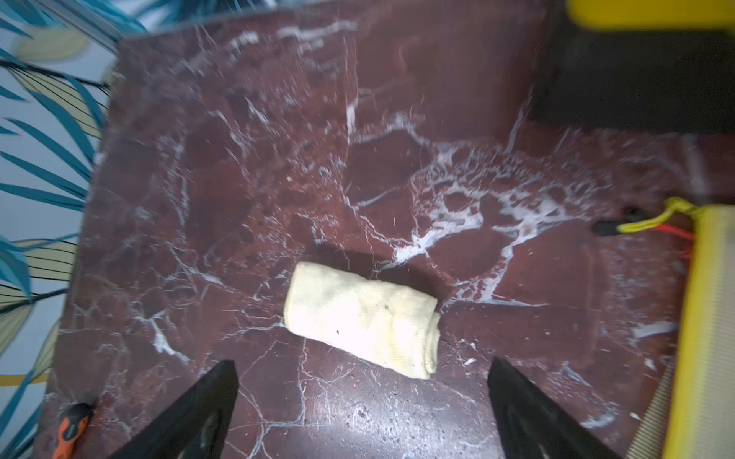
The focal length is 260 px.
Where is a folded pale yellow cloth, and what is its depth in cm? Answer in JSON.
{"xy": [362, 318], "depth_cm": 22.7}
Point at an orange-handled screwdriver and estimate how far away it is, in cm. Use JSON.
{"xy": [69, 427], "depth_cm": 35.5}
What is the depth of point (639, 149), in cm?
23.0
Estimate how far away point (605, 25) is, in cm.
13.4
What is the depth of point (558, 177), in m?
0.245
